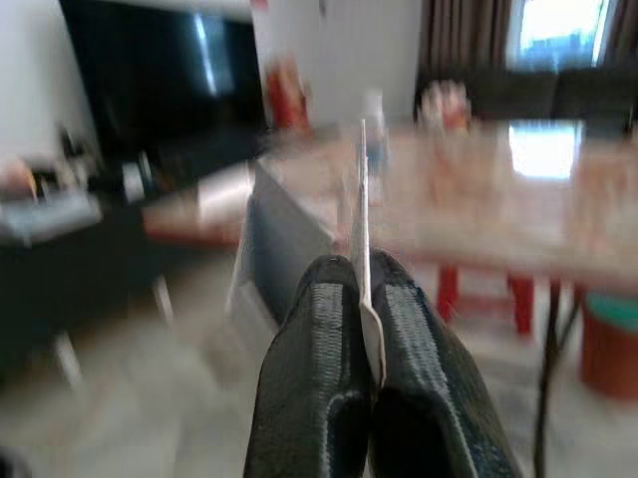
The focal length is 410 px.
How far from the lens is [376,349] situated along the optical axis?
61 millimetres

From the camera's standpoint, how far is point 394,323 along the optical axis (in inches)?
2.46

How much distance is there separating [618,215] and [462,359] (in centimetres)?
58.6

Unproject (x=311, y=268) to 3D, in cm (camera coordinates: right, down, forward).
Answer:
(-0.2, 0.6, 8.6)

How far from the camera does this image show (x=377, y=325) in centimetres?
6.2

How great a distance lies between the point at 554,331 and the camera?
0.81m

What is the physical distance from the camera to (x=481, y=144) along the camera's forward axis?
1.04 m

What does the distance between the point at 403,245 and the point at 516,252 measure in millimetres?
121

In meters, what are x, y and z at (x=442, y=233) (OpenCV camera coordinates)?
(0.147, -0.009, 0.499)

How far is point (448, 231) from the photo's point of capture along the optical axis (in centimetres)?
50.1

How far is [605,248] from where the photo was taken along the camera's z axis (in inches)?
16.96

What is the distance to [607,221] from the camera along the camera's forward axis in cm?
50.0

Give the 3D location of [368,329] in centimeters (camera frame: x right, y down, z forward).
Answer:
(0.7, 1.4, 6.4)

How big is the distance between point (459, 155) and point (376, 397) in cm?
94.7

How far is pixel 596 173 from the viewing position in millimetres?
751

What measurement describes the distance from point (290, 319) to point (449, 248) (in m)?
0.41
